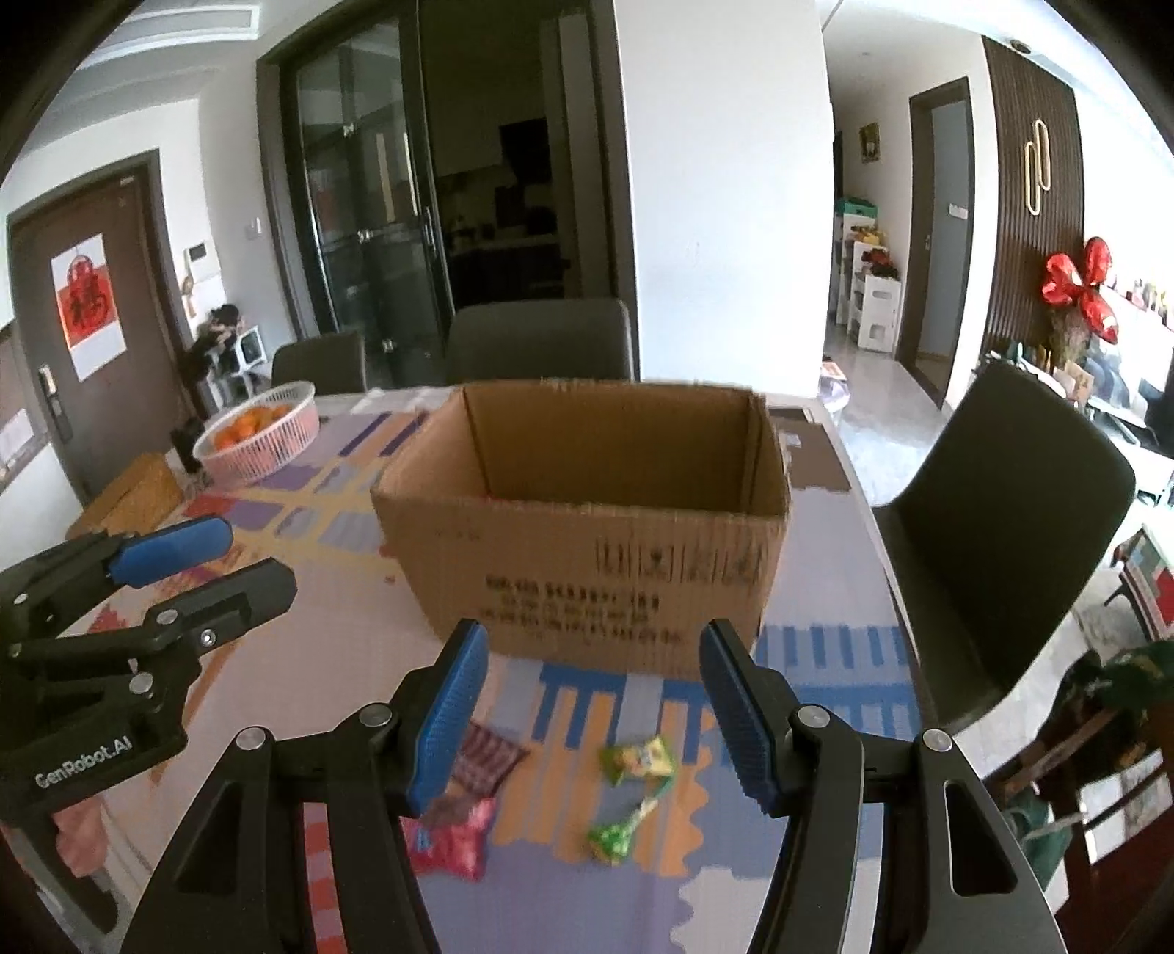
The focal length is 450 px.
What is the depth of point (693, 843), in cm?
20.2
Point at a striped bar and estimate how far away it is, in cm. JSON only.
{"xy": [483, 759], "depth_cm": 24.7}
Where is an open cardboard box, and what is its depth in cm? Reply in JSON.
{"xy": [587, 557], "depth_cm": 22.9}
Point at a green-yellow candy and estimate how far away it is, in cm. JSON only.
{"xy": [636, 758], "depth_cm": 23.7}
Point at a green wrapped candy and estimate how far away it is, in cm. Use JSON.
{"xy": [616, 834], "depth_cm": 19.5}
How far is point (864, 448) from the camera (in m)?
1.813
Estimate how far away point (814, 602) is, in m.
0.331
